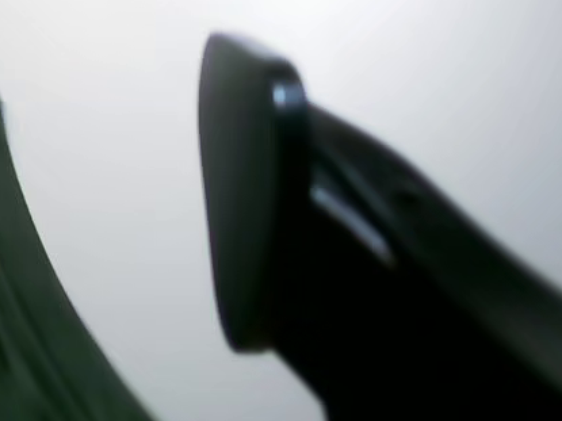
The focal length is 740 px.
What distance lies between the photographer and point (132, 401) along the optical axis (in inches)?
10.02

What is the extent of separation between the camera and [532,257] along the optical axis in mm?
279

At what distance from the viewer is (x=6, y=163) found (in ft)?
0.885

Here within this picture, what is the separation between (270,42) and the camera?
0.290m

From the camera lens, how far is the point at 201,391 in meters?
0.260

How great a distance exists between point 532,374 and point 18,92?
250mm

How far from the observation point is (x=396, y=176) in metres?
0.087

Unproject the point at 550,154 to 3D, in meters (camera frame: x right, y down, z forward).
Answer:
(0.088, -0.021, 0.289)

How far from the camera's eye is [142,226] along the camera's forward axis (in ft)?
0.886

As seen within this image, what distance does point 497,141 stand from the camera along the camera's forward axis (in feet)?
0.949

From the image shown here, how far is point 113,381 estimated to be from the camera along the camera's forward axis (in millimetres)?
255

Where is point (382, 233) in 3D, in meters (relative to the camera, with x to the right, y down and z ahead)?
(0.009, 0.002, 0.081)

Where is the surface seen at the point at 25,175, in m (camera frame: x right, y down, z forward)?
(-0.096, -0.012, 0.269)

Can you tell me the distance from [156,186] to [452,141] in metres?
0.105

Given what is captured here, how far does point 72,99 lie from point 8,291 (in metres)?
0.077
